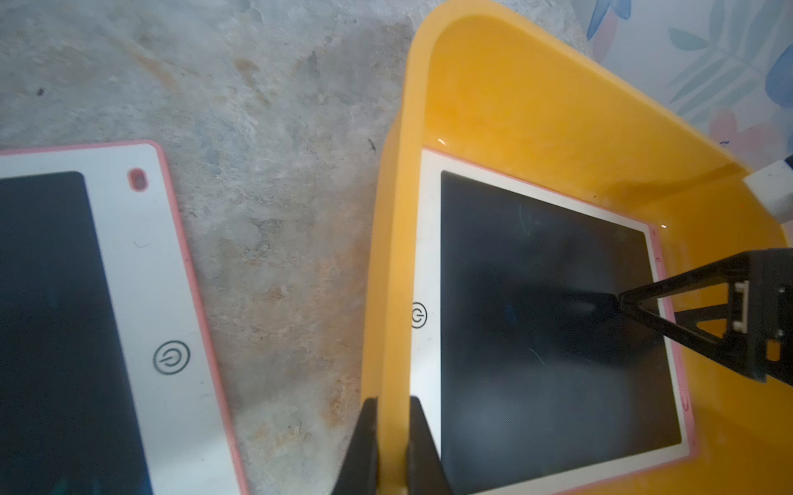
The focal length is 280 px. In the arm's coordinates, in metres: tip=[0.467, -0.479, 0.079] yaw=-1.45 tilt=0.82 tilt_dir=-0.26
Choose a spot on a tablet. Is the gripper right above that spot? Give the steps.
Tablet: pixel (114, 411)
Spot straight below the gripper: (350, 384)
Gap right in the picture ~ -0.095 m
Gap up in the picture ~ -0.005 m
Picture right, in the arm's axes = (cos(yaw), sin(yaw)) = (cos(-1.45), sin(-1.45)) = (0.121, -0.993)
Picture up, in the arm's axes = (-sin(yaw), cos(yaw)) = (0.993, 0.121)
Move = gap right * picture right + gap up * picture up = -0.095 * (0.121, -0.993) + (-0.005) * (0.993, 0.121) = (-0.016, 0.094) m
New position = tip + move = (0.467, -0.479) + (-0.016, 0.094) = (0.451, -0.385) m
Distance to move = sqrt((-0.016)**2 + 0.094**2) = 0.095 m
Lined up (within 0.02 m)? 0.095 >= 0.02, so no
